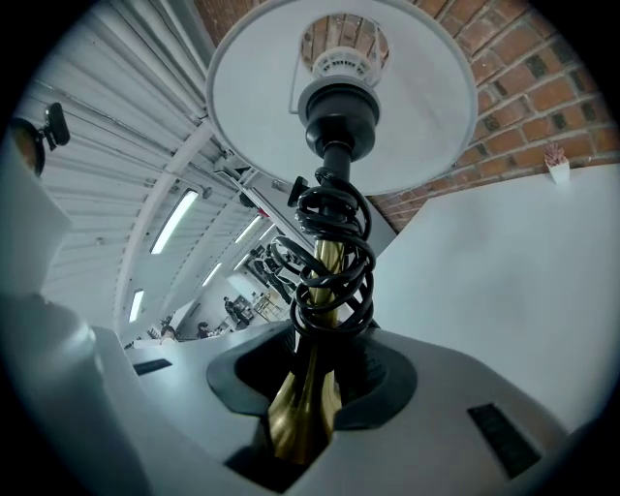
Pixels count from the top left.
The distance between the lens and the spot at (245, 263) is 3.99 m.
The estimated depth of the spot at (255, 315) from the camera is 4.01 m.
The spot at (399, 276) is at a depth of 0.43 m.
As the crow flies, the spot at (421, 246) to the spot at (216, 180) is 3.13 m.
